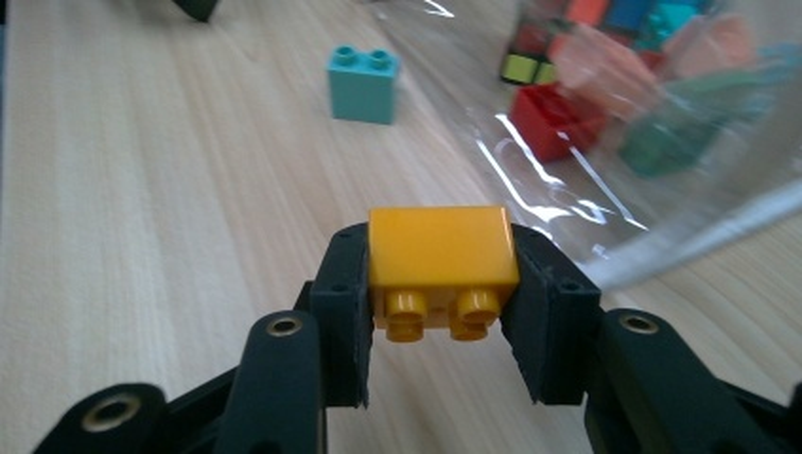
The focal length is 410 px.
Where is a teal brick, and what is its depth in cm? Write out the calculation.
Pixel: (364, 72)
Opposite edges: (358, 119), (364, 53)
Apparent size = sqrt((364 - 358)^2 + (119 - 53)^2) = 66 px
Real size: about 3.1 cm
Depth = focal length * real size / apparent size = 410 * 3.1 / 66 = 19.3 cm
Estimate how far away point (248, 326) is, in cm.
14.7
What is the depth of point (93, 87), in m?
0.22
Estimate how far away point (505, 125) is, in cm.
21.2
